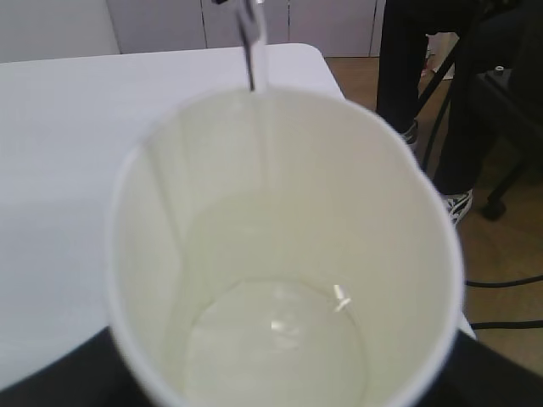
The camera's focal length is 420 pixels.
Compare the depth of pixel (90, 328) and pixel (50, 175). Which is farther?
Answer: pixel (50, 175)
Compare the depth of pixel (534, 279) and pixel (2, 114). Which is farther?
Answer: pixel (534, 279)
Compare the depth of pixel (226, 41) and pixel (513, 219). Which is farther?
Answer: pixel (226, 41)
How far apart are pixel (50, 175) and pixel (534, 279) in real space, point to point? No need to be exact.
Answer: 1.12 metres
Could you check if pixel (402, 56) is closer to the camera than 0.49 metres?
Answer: no
